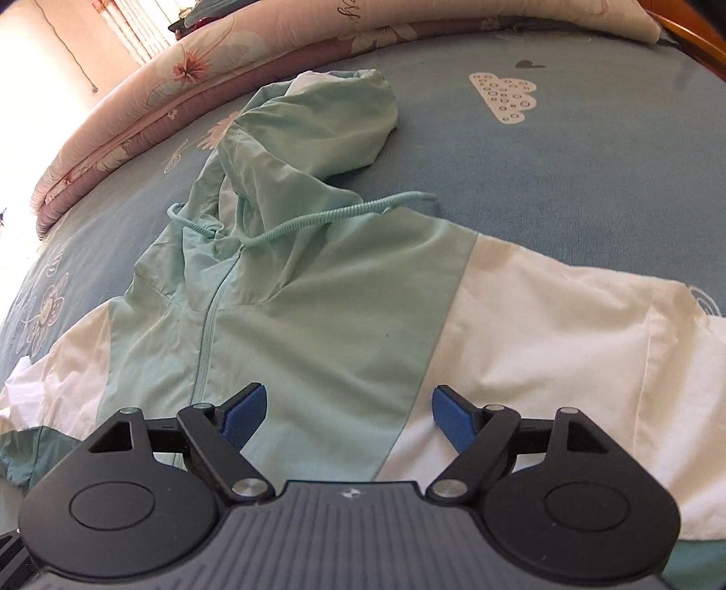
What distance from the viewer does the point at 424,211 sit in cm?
20.8

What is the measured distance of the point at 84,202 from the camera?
2.287 ft

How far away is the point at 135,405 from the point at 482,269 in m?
0.246

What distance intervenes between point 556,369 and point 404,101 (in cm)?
31.9

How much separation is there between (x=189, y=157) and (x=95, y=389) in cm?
38.0

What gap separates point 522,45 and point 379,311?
502mm

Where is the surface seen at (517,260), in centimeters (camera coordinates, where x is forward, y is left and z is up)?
(16.6, -8.8, 2.8)

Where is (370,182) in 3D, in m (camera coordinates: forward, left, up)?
(0.251, -0.013, 0.102)

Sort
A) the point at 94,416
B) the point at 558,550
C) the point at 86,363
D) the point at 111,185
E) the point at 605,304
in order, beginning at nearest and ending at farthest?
the point at 558,550
the point at 605,304
the point at 94,416
the point at 86,363
the point at 111,185

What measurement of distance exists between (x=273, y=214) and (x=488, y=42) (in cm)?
48.9

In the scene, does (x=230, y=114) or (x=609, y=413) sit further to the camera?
(x=230, y=114)

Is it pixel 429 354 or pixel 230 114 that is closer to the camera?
pixel 429 354

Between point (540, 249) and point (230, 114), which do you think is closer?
point (540, 249)

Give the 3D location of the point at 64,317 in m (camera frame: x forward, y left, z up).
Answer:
(0.360, 0.419, -0.008)

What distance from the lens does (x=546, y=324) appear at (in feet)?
0.464

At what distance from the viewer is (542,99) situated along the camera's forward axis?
25.0 cm

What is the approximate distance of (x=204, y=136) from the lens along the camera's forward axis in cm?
48.8

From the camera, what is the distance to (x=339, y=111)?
0.242 metres

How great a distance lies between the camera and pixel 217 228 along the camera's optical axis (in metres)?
0.276

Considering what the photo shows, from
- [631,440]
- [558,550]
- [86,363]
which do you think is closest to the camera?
[558,550]

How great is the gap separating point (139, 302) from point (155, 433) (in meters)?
0.235

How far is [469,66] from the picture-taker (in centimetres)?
33.1

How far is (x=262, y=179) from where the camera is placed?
0.610 ft
